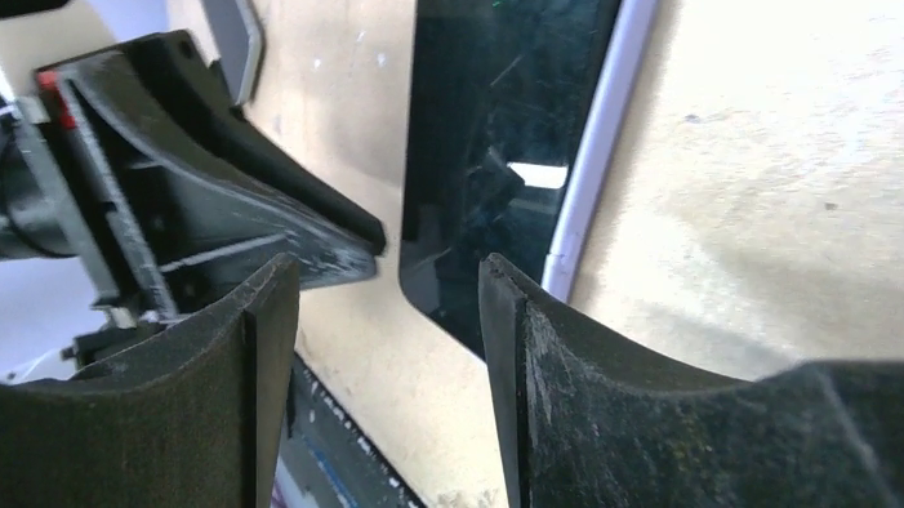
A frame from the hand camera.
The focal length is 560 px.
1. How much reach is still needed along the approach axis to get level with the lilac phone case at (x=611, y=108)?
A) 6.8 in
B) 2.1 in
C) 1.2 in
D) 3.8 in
C) 1.2 in
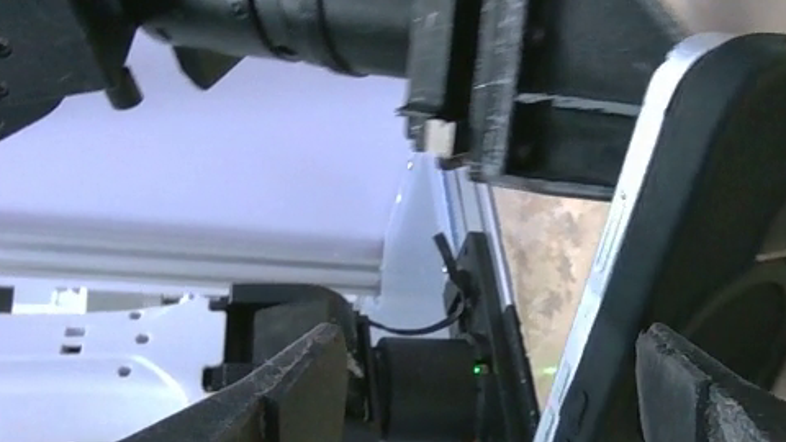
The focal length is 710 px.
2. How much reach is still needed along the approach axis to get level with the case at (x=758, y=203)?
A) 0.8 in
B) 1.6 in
A) 0.8 in
